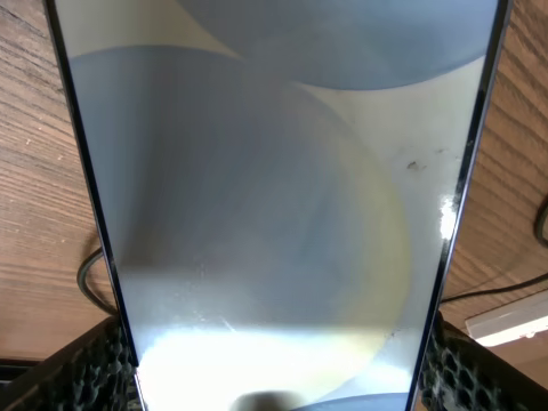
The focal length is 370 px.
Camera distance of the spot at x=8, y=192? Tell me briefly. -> Its depth is about 174 millimeters.
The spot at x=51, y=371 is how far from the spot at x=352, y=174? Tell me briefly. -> Just about 65 millimeters.
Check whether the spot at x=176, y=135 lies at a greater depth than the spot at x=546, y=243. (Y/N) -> N
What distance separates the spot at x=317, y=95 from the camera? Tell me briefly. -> Somewhere near 63 millimeters.
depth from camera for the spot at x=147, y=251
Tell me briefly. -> Depth: 79 millimeters.
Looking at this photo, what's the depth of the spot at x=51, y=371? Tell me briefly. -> Looks like 66 millimeters.
